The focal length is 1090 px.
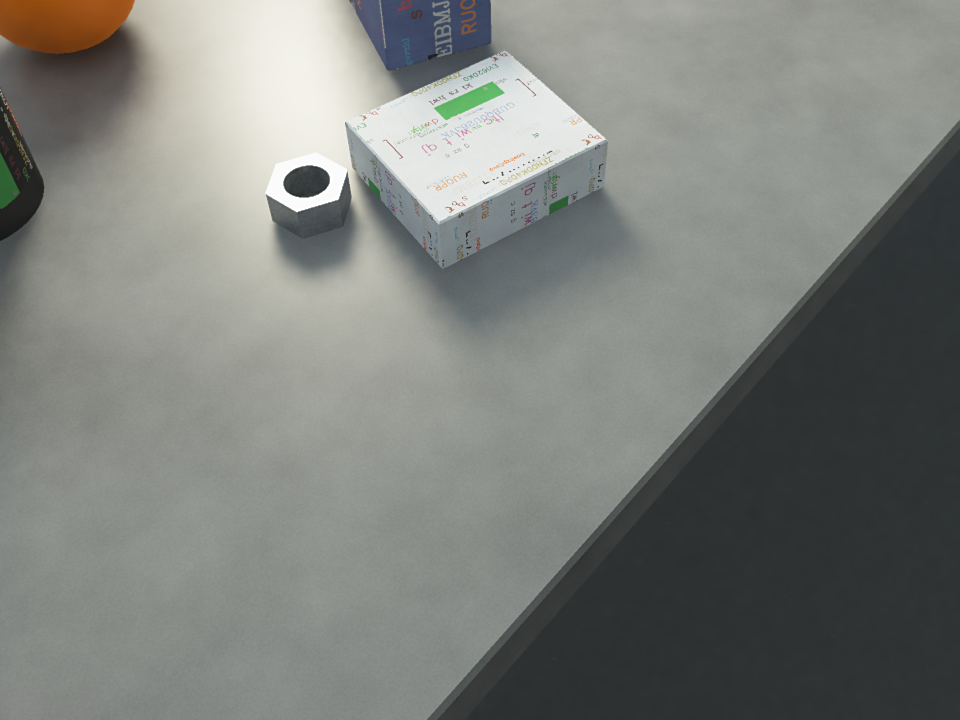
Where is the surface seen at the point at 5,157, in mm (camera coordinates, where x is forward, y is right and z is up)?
(463, -201, 86)

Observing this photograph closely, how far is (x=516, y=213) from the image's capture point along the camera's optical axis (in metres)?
0.466

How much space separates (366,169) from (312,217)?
36 millimetres

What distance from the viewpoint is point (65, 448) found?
41.3 cm

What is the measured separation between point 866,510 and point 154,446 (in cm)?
106.6

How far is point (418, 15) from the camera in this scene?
0.526 m

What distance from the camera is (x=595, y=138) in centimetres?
46.9

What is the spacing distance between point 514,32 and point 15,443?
0.315m

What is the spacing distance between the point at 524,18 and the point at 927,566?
0.934 m

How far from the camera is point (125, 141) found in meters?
0.518

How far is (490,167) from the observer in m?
0.460

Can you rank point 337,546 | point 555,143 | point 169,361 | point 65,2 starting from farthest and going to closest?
point 65,2 > point 555,143 > point 169,361 > point 337,546

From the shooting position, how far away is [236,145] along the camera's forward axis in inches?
20.25

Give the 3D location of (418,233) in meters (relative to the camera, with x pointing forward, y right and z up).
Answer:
(0.467, -0.026, 0.054)

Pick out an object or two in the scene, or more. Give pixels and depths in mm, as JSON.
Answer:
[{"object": "box", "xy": [476, 156], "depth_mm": 464}]

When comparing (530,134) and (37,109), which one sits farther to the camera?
(37,109)

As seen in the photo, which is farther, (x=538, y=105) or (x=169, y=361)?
(x=538, y=105)

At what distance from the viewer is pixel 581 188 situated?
0.481 meters
